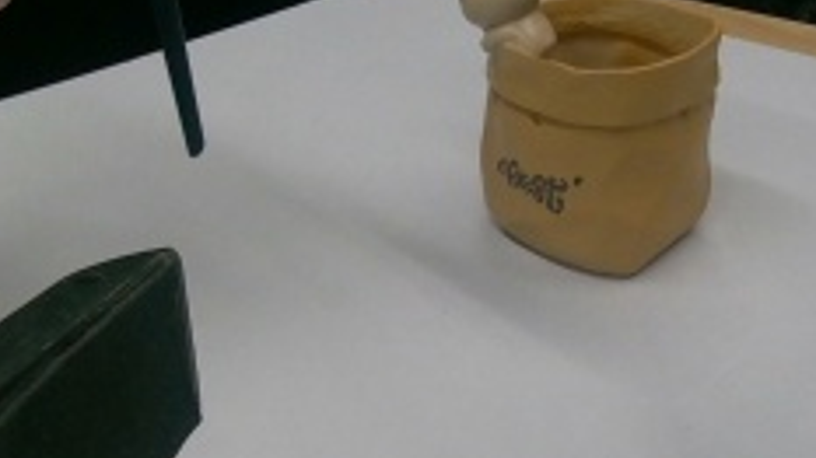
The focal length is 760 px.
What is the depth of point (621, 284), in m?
0.264
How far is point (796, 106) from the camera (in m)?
0.367
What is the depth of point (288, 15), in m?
0.536
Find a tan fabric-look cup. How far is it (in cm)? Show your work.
Pixel: (593, 152)
Edges: (485, 127), (706, 142)
Apparent span = √((706 - 485)² + (142 - 127)²) = 222 px
Real span ≈ 7.5 cm
Distance from the camera = focal length · real span / apparent span = 760 · 7.5 / 222 = 25.7 cm
